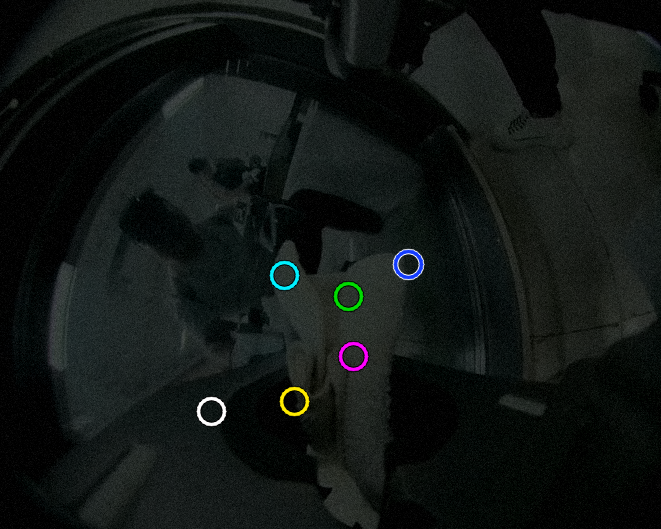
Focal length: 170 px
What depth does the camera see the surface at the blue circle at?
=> 62.2 cm
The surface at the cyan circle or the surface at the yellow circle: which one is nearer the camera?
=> the surface at the yellow circle
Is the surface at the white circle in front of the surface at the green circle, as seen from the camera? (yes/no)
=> yes
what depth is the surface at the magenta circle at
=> 5.3 cm
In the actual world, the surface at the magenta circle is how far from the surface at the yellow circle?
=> 3.1 cm
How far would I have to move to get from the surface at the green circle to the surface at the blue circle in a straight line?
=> 63.1 cm
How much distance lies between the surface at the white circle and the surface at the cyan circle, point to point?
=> 6.0 cm
